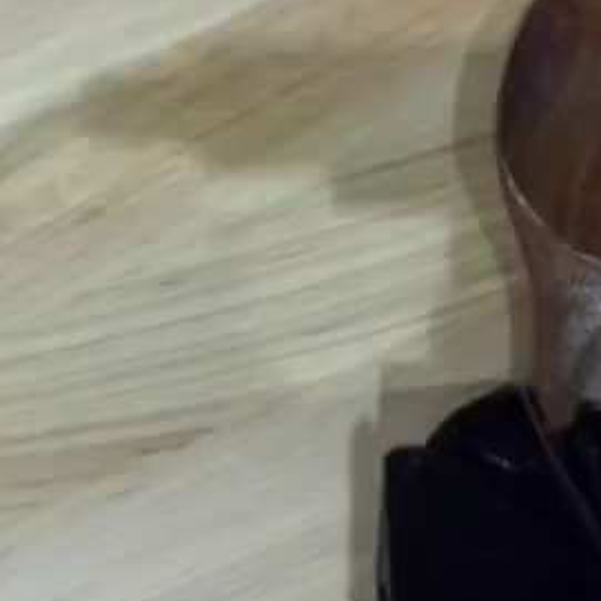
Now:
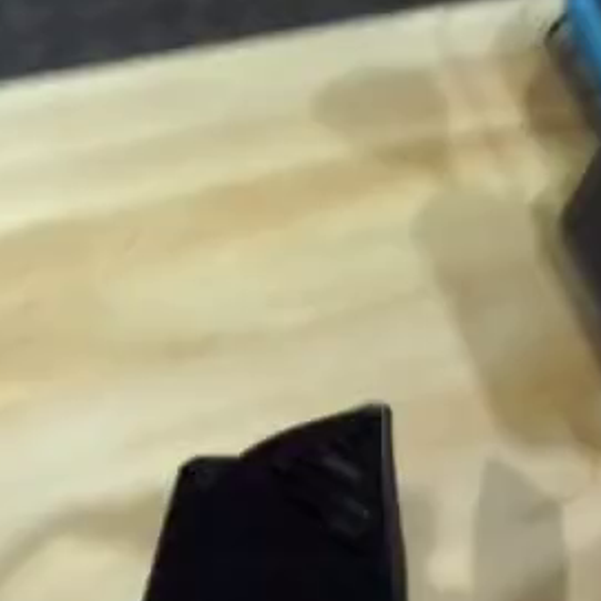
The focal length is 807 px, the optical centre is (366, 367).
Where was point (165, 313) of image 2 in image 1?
[101, 380]
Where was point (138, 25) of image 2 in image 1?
out of view
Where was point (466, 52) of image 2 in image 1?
out of view
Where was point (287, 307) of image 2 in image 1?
[337, 333]
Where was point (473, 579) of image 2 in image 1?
out of view
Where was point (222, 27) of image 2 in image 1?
out of view
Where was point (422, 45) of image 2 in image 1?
out of view
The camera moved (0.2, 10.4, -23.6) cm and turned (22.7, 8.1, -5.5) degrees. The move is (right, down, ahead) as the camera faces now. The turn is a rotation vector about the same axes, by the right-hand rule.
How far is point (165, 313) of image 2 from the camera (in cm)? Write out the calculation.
Match in image 1: (101, 380)
Lens distortion: small
Corrected for the turn = (101, 380) rotated by (-22.7, -8.1, 5.5) degrees = (-81, 695)
Parallax in y = 695 - 313 = 382 px
Pixels from centre = 695 - 367 = 328 px
Depth = (focal length * move down - pixels from centre * move ahead) / parallax = (807 * 10.4 - 328 * (-23.6)) / 382 = (8392.8 - (-7740.8)) / 382 = 16133.6 / 382 = 42.2 cm
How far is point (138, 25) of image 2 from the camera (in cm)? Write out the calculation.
Match in image 1: out of view, so can't triangulate
Estimated depth ~ 156.5 cm
